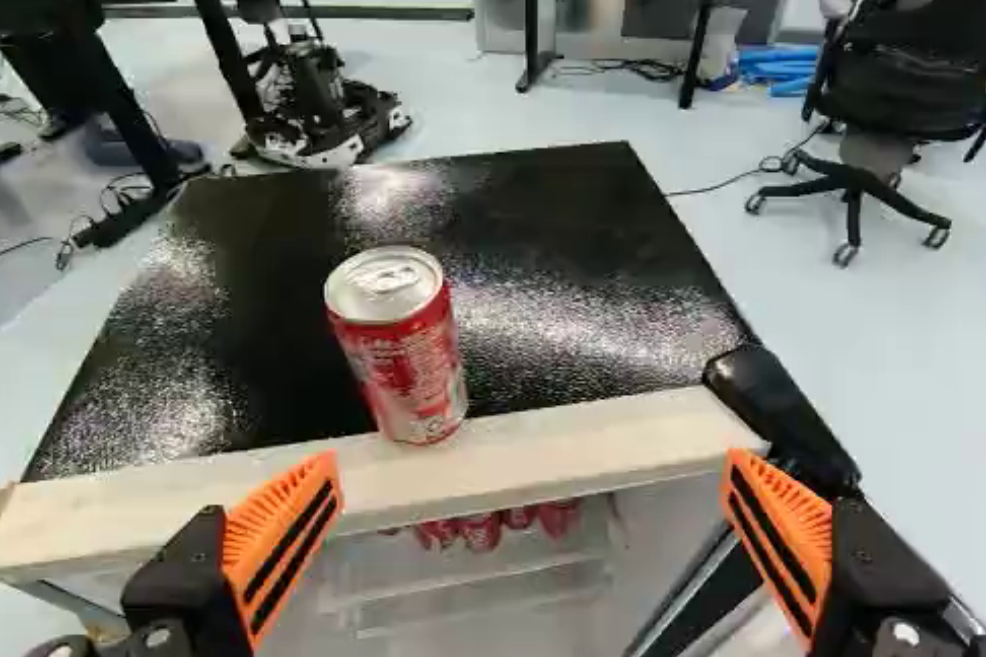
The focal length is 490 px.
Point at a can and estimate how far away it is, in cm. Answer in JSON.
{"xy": [394, 347], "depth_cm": 22.5}
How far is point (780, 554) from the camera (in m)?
0.139
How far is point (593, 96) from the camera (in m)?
2.630
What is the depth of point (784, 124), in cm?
238.3
